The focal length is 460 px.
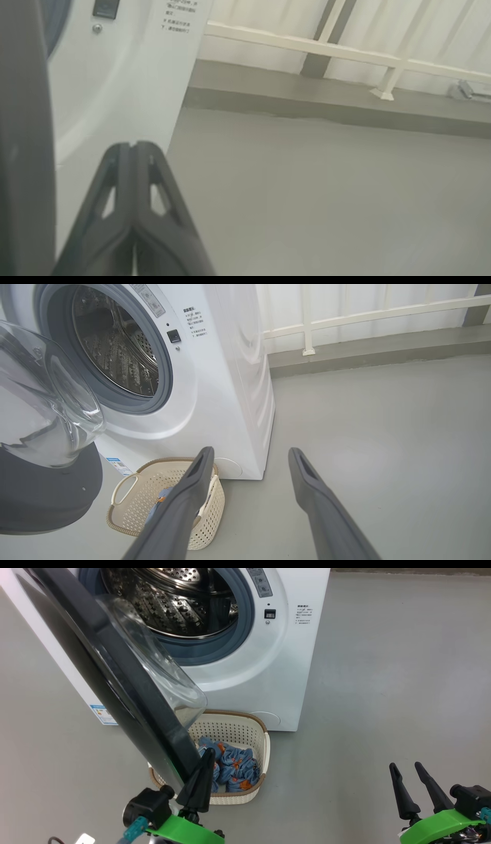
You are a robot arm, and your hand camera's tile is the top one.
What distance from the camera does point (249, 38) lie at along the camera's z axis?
152.6 cm

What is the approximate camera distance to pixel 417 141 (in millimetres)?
1832

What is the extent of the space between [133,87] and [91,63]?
45 millimetres

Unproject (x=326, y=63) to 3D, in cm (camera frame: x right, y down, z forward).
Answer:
(30.9, -29.0, 188.8)

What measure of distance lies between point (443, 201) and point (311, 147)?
387 millimetres

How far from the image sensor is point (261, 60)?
1.78 metres

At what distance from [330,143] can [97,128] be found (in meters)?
1.20

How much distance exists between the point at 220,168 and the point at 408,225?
19.22 inches

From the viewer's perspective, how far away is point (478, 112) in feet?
6.84

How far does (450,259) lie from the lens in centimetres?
118.7

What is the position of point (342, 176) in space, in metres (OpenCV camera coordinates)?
(0.258, 0.107, 1.370)

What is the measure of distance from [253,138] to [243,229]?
1.450 ft

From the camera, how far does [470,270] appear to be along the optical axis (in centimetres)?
117.7

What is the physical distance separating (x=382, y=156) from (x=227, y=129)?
20.81 inches

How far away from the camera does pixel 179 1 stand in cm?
40.0

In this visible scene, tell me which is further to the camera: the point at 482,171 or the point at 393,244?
the point at 482,171

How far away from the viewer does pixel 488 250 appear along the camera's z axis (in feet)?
4.22

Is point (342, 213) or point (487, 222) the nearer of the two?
point (342, 213)

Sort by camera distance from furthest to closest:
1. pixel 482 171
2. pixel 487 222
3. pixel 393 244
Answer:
pixel 482 171 → pixel 487 222 → pixel 393 244

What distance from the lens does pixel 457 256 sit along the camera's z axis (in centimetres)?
120.7

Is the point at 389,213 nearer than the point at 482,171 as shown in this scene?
Yes

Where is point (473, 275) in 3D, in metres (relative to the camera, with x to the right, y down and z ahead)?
(0.498, 0.307, 1.160)

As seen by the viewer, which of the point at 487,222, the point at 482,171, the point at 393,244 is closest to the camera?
the point at 393,244
